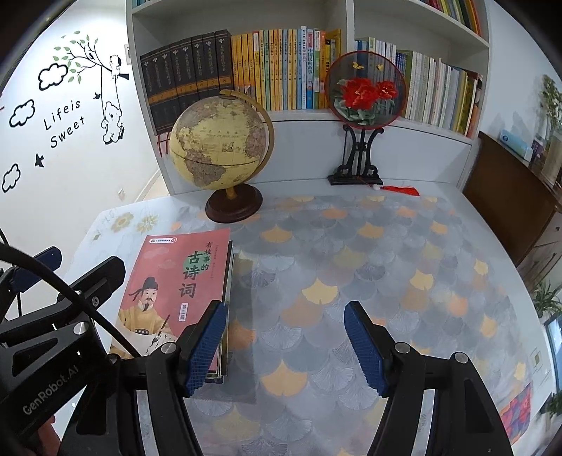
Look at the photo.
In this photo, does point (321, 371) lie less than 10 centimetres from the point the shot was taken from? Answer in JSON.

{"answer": false}

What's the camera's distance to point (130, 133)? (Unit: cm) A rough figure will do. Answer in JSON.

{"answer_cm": 155}

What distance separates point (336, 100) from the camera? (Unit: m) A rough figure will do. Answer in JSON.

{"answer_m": 0.40}

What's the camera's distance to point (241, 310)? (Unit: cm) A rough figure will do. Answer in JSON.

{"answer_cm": 32}

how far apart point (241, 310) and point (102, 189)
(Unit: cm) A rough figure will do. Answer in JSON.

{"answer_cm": 181}

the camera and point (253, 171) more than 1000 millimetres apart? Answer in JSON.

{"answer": false}

